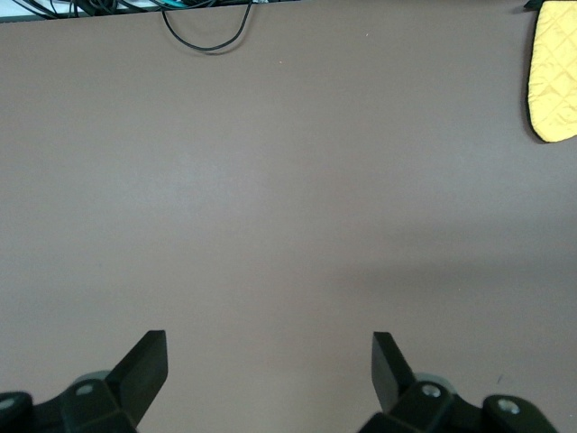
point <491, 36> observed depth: 59.1 centimetres
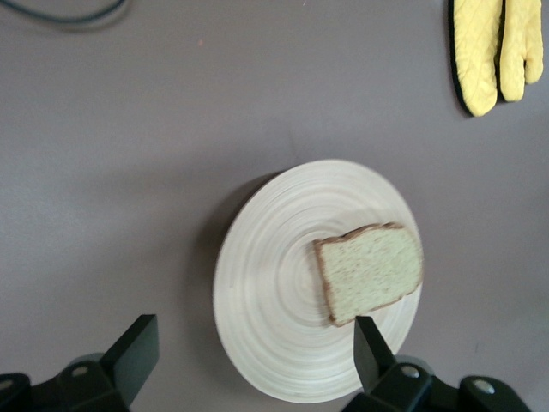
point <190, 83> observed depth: 37.0 centimetres
